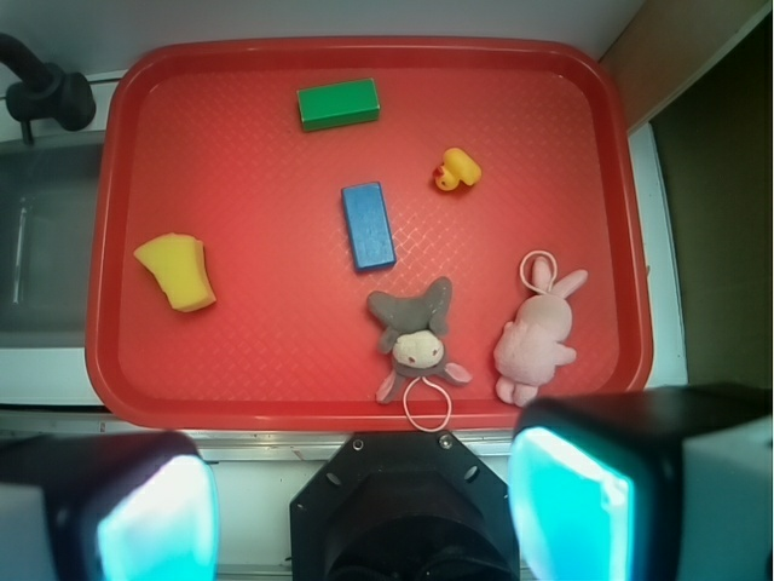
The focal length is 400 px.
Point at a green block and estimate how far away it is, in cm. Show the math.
Position in the image: (339, 103)
Edges: (299, 111), (377, 98)
Apparent size = sqrt((377 - 299)**2 + (111 - 98)**2) = 79 px
Real size ~ 6.5 cm
Distance = focal length * real size / apparent size = 400 * 6.5 / 79 = 32.9 cm
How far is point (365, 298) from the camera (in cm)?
31.6
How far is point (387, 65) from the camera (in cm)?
34.0
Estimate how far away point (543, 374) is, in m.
0.285
